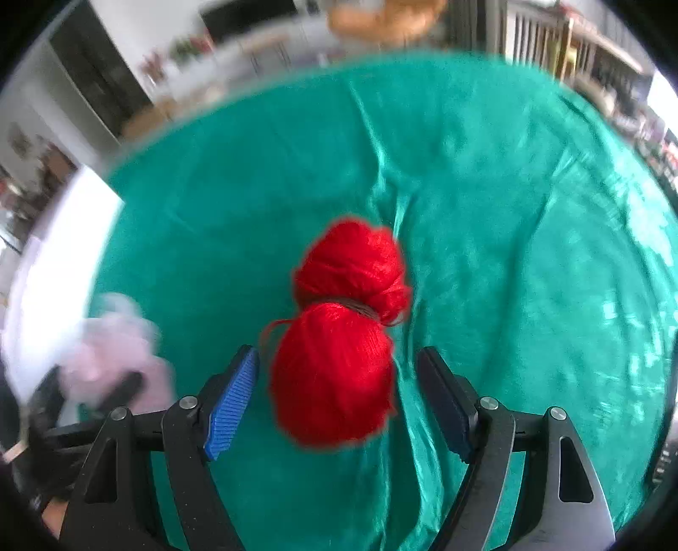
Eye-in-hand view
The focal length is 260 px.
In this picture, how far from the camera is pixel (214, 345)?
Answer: 17.6cm from the camera.
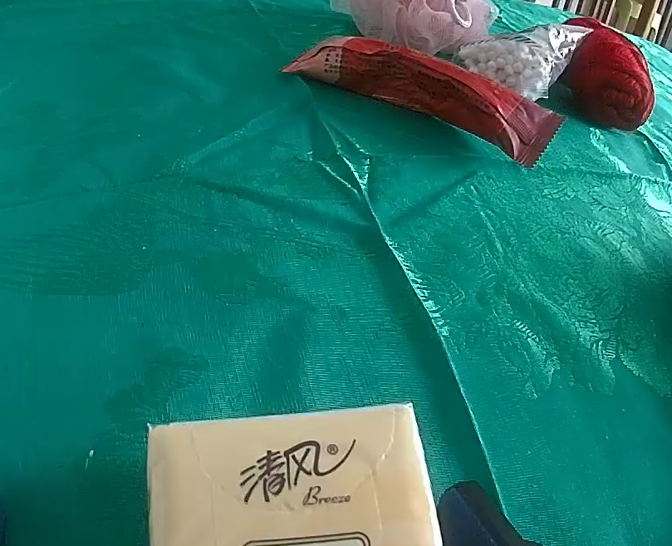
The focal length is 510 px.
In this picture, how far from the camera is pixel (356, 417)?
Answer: 9.6cm from the camera.
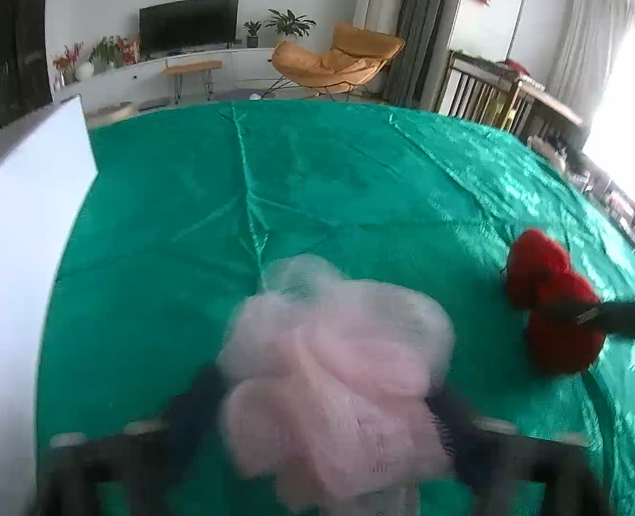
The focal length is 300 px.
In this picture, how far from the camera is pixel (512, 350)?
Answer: 16.7cm from the camera.
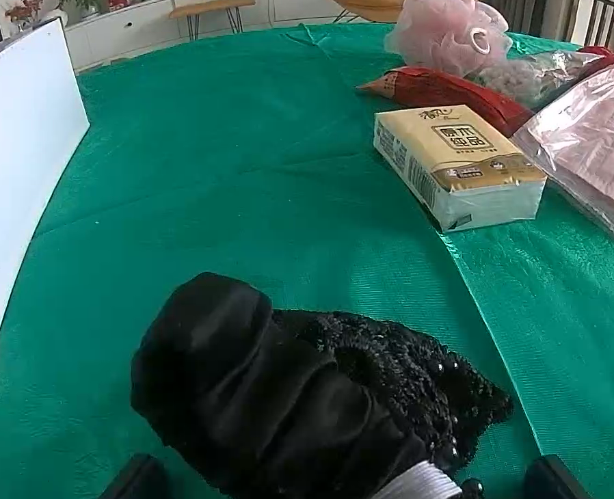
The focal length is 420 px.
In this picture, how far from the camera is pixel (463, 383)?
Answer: 9.9cm from the camera.
